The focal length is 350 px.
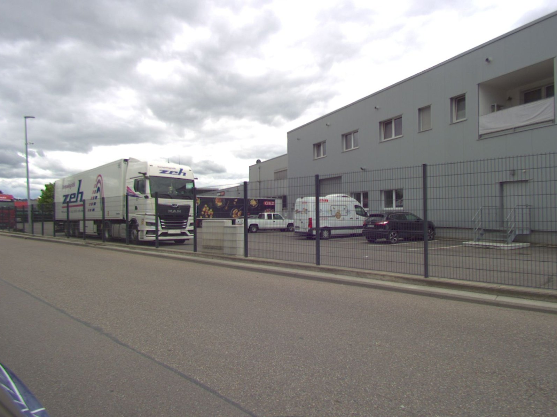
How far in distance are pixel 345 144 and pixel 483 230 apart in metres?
13.9

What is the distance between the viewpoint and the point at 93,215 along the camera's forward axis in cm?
1958

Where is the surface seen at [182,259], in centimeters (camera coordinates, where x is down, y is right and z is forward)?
(157, -304, 1110)

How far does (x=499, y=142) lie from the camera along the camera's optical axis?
16.5 metres

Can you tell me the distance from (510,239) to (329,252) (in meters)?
8.03

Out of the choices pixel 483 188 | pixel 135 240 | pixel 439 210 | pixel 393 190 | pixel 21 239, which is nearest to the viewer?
pixel 135 240

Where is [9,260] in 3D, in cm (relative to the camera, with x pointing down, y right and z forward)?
(190, -1005, 1319)

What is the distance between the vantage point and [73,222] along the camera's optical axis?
1923cm

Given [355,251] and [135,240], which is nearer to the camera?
[355,251]

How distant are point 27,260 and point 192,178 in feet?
23.1

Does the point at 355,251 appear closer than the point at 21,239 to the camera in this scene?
Yes

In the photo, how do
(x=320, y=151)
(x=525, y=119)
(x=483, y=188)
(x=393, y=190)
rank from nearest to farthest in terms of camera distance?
(x=525, y=119) < (x=483, y=188) < (x=393, y=190) < (x=320, y=151)

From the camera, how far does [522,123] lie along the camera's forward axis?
1548 centimetres

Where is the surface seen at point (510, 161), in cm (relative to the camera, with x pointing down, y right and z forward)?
(-212, 1082, 1596)

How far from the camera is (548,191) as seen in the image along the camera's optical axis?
14.5 metres

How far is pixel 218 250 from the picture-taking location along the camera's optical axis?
1057cm

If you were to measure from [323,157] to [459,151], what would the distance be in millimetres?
12827

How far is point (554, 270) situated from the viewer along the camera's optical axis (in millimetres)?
7950

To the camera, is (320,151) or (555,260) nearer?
(555,260)

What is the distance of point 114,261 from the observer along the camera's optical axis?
11797 millimetres

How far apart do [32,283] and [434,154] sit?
19178 millimetres

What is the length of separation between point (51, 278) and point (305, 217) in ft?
46.3

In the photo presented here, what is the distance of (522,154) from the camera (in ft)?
50.8
